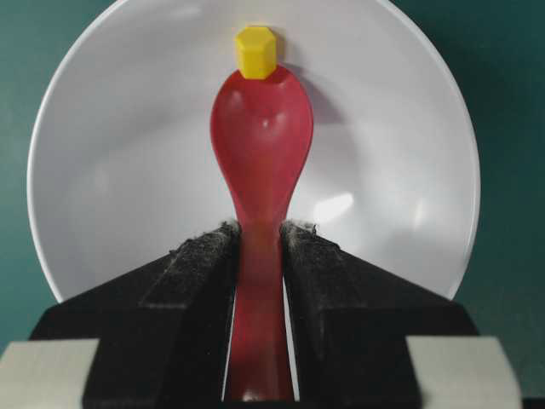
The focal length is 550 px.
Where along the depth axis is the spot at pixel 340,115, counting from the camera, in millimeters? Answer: 219 mm
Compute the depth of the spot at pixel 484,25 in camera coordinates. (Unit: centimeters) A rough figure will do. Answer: 23 cm
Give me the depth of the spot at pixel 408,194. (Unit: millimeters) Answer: 201 mm
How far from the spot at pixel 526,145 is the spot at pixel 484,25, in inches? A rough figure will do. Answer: 2 in
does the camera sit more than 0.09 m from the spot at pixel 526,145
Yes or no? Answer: yes
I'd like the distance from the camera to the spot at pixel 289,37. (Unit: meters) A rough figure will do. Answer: 0.20 m
